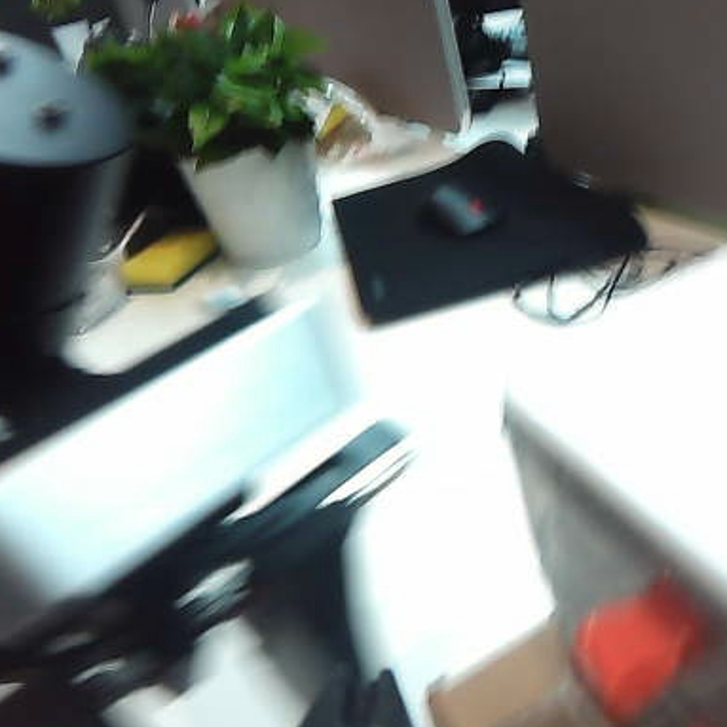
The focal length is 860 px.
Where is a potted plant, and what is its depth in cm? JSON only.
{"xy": [215, 88], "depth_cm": 86.3}
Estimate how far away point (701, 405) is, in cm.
17.9
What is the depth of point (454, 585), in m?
0.50
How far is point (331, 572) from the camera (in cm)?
21.5
